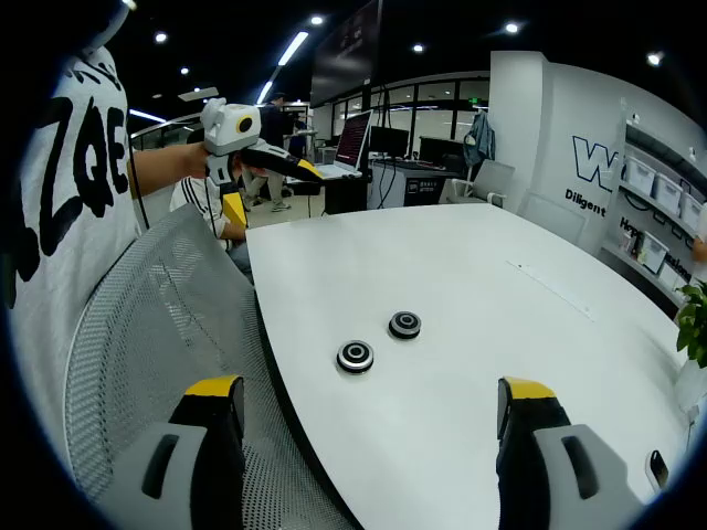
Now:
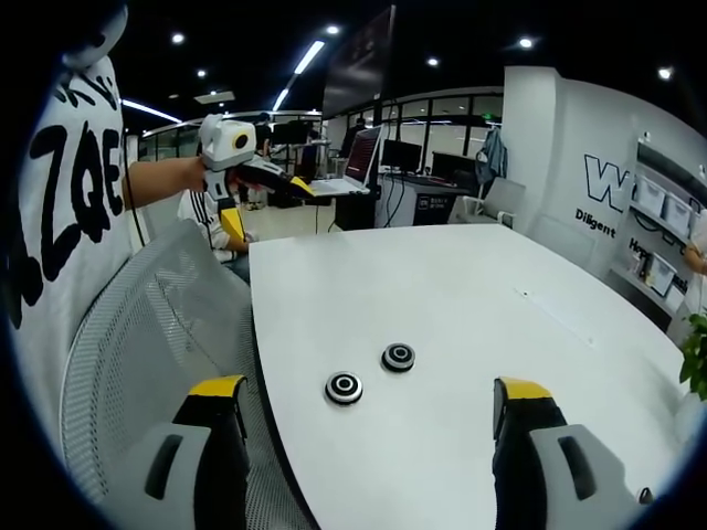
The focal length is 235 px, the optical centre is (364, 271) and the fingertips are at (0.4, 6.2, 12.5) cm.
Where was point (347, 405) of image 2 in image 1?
[359, 373]
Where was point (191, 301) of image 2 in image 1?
[197, 283]
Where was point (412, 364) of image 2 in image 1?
[419, 331]
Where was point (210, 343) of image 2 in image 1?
[215, 327]
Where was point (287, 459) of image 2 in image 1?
[303, 433]
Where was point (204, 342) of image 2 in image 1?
[209, 326]
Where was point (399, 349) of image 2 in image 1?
[405, 316]
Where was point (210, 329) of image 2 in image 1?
[214, 313]
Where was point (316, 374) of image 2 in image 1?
[327, 344]
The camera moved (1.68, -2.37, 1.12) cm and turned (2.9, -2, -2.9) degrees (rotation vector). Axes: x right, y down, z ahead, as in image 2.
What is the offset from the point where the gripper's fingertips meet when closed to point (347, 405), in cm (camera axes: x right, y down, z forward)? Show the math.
In image 1: (359, 373)
Lens distortion: too large to triangulate
Depth ≈ 24.0 cm
Right of the camera ≈ -2.1 cm
Down from the camera ≈ 15.5 cm
Offset = (right, down, depth) - fingertips = (-2.1, 15.5, 24.0) - (0.4, 6.2, 12.5) = (-2.5, 9.3, 11.5) cm
Would closing now pinch that exact spot? no
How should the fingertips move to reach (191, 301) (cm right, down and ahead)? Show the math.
In image 1: (197, 283)
Lens distortion: too large to triangulate
Depth ≈ 23.8 cm
Right of the camera ≈ -22.2 cm
Down from the camera ≈ 3.9 cm
Offset = (right, down, depth) - fingertips = (-22.2, 3.9, 23.8) - (0.4, 6.2, 12.5) = (-22.6, -2.3, 11.3) cm
Would closing now pinch that exact spot? no
